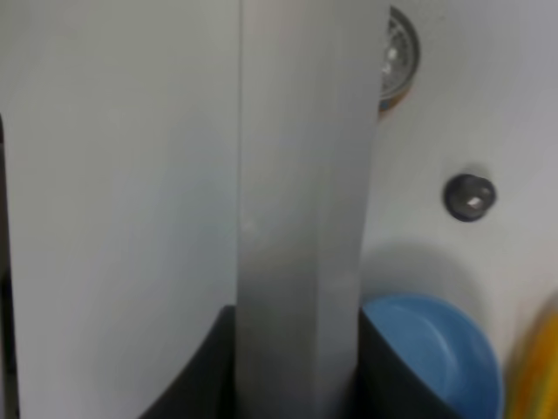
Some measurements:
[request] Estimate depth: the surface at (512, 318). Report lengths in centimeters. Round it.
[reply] 39
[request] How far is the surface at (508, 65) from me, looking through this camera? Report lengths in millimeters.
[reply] 413
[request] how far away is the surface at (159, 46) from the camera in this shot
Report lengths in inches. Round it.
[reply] 15
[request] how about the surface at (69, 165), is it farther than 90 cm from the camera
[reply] no
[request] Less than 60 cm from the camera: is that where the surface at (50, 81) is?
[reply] yes
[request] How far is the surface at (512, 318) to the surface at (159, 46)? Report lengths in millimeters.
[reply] 321
